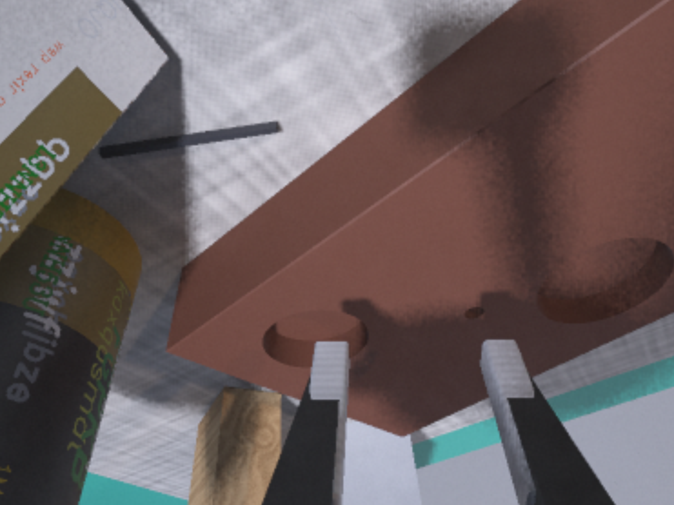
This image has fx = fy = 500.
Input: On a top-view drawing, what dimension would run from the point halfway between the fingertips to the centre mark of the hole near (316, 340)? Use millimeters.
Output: 37
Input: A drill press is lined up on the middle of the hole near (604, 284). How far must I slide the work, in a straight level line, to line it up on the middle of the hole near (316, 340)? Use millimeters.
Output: 86
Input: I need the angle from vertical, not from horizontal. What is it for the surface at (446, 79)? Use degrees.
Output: 0
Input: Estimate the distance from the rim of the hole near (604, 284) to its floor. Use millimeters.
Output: 9
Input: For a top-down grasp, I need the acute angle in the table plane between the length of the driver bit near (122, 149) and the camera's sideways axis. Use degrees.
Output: 9
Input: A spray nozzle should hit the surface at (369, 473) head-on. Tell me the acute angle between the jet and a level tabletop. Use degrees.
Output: 0
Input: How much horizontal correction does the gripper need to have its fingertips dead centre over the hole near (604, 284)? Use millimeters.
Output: 63
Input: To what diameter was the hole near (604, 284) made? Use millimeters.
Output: 40
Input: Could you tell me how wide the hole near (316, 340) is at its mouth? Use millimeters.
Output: 31
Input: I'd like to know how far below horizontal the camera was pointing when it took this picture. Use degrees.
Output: 41
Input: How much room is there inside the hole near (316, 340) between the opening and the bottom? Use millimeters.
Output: 10
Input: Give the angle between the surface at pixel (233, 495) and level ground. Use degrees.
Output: 90
